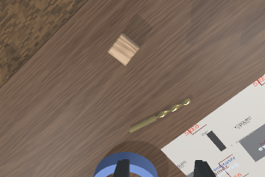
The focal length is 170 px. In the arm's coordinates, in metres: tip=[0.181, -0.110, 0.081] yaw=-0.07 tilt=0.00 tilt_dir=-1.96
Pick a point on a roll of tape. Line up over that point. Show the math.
Roll of tape: at (137, 166)
Going straight down, the gripper lands at: (153, 110)
Gap right in the picture: about -0.022 m
Gap up in the picture: about -0.074 m
Picture right, in the arm's axes = (cos(yaw), sin(yaw)) = (cos(-0.07), sin(-0.07)) = (0.998, -0.070)
Picture up, in the arm's axes = (-sin(yaw), cos(yaw)) = (0.070, 0.998)
Move = gap right * picture right + gap up * picture up = -0.022 * (0.998, -0.070) + (-0.074) * (0.070, 0.998) = (-0.027, -0.072) m
New position = tip + move = (0.181, -0.110) + (-0.027, -0.072) = (0.154, -0.182) m
Distance to move = sqrt((-0.027)^2 + (-0.072)^2) = 0.077 m
Lined up before the move (within 0.02 m)? 0.077 >= 0.02, so no
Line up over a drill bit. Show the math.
Drill bit: at (158, 115)
Going straight down, the gripper lands at: (153, 110)
Gap right in the picture: about 0.007 m
Gap up in the picture: about -0.004 m
Picture right, in the arm's axes = (cos(yaw), sin(yaw)) = (cos(-0.07), sin(-0.07)) = (0.998, -0.070)
Picture up, in the arm's axes = (-sin(yaw), cos(yaw)) = (0.070, 0.998)
Move = gap right * picture right + gap up * picture up = 0.007 * (0.998, -0.070) + (-0.004) * (0.070, 0.998) = (0.007, -0.004) m
New position = tip + move = (0.181, -0.110) + (0.007, -0.004) = (0.188, -0.114) m
Distance to move = sqrt(0.007^2 + (-0.004)^2) = 0.008 m
Lined up before the move (within 0.02 m)? 0.008 < 0.02, so yes
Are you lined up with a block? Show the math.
Block: at (124, 49)
Going straight down, the gripper lands at: (153, 110)
Gap right in the picture: about -0.037 m
Gap up in the picture: about 0.087 m
Picture right, in the arm's axes = (cos(yaw), sin(yaw)) = (cos(-0.07), sin(-0.07)) = (0.998, -0.070)
Picture up, in the arm's axes = (-sin(yaw), cos(yaw)) = (0.070, 0.998)
Move = gap right * picture right + gap up * picture up = -0.037 * (0.998, -0.070) + 0.087 * (0.070, 0.998) = (-0.031, 0.089) m
New position = tip + move = (0.181, -0.110) + (-0.031, 0.089) = (0.150, -0.021) m
Distance to move = sqrt((-0.031)^2 + 0.089^2) = 0.094 m
Lined up (within 0.02 m)? 0.094 >= 0.02, so no
